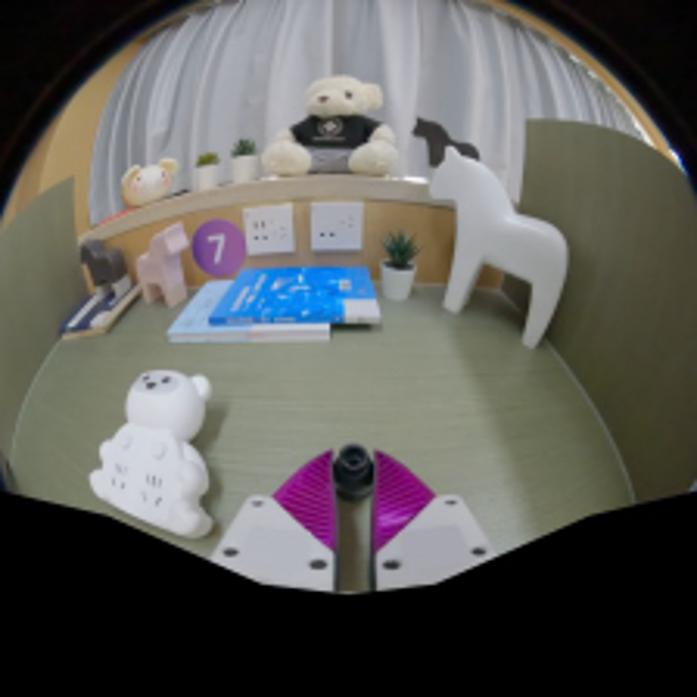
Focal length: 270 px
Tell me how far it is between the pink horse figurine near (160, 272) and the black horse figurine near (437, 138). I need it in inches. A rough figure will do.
Roughly 23 in.
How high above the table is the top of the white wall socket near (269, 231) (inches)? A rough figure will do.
Its top is 6 in up.
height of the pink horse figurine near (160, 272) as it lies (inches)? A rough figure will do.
Its top is 5 in up.
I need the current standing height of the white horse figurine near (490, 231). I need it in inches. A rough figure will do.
It stands 9 in high.
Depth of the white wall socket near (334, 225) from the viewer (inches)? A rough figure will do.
Close to 17 in.
